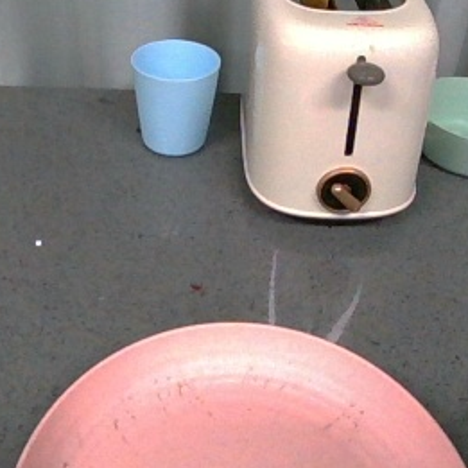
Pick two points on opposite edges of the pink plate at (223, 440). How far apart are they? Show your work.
True size ≈ 21.7 cm
Opposite edges: (29, 442), (449, 442)
Size in pixels = 449 - 29 = 420 px
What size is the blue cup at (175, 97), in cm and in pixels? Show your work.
True size ≈ 10.3 cm
Opposite edges: (175, 40), (175, 155)
Size in pixels = 155 - 40 = 115 px
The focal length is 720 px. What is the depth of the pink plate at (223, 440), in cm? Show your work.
Distance from the camera = focal length × true size / size in pixels = 720 × 21.7 / 420 = 37.2 cm
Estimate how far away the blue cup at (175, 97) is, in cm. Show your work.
Distance from the camera = focal length × true size / size in pixels = 720 × 10.3 / 115 = 64.5 cm
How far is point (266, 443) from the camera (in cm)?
39.6
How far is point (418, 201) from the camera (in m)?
0.59
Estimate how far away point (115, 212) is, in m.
0.56
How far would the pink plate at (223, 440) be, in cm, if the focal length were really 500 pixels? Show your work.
Distance from the camera = focal length × true size / size in pixels = 500 × 21.7 / 420 = 25.8 cm
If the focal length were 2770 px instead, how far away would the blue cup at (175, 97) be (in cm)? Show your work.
Distance from the camera = focal length × true size / size in pixels = 2770 × 10.3 / 115 = 248.1 cm
